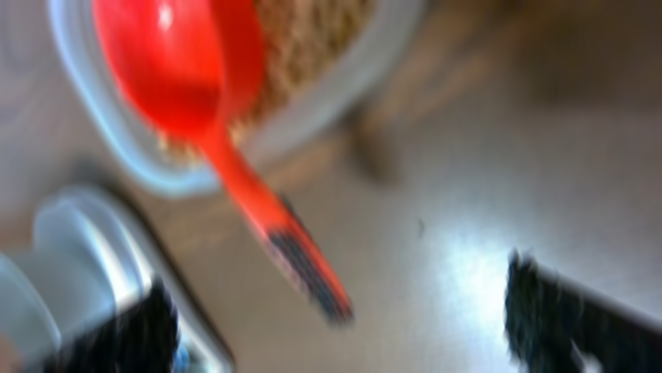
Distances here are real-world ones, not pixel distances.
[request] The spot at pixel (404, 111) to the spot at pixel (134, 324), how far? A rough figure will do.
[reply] 14 cm
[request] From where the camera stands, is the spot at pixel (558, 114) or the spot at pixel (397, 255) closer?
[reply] the spot at pixel (558, 114)
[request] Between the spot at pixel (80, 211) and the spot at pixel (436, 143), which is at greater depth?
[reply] the spot at pixel (80, 211)
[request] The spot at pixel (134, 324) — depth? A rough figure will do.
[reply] 8 cm
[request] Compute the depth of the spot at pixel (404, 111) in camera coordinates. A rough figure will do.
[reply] 17 cm
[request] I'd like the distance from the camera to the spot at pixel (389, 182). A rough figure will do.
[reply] 18 cm
